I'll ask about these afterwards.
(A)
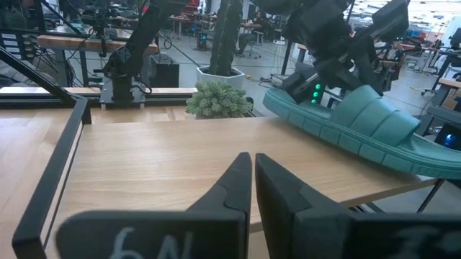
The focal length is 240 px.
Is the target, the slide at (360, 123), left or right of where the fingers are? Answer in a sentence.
Aligning the TCP with the slide at (360, 123) requires a shift to the right.

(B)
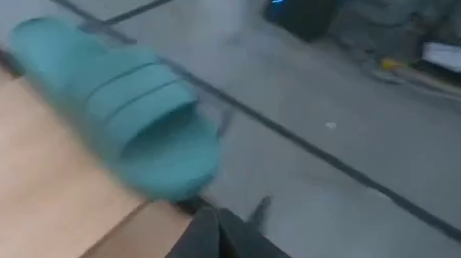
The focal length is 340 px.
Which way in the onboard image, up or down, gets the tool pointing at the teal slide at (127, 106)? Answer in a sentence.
To point right at the teal slide at (127, 106), the image-frame shift for the gripper is up.

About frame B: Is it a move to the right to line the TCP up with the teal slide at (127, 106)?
nope

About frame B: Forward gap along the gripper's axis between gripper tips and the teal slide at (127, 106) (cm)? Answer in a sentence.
The approach-axis offset between the TCP and the teal slide at (127, 106) is 17.1 centimeters.

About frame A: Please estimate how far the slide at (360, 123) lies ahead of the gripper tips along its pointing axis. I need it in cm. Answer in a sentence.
The gripper's remaining advance to be level with the slide at (360, 123) is 17.3 centimeters.

